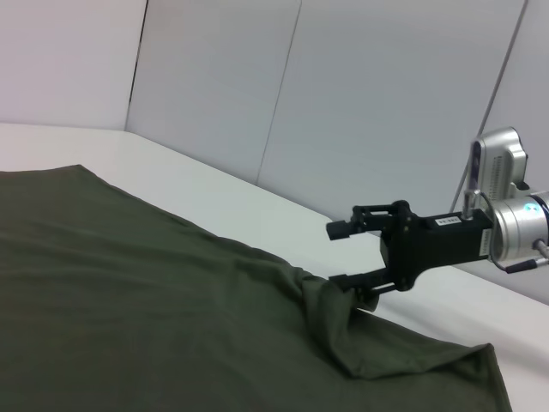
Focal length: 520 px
Point (360, 16) nearer to the lens than point (239, 239)? Yes or no? no
Point (253, 81) nearer to the lens than point (408, 47)? Yes or no? no
Point (130, 32) nearer to the lens than point (381, 90)? Yes or no? no
What's the z-distance of point (419, 95) from the camera? Report lengths in m. 0.842m
Determine the distance from point (360, 16) to point (239, 239). Report lengths in m. 0.443m
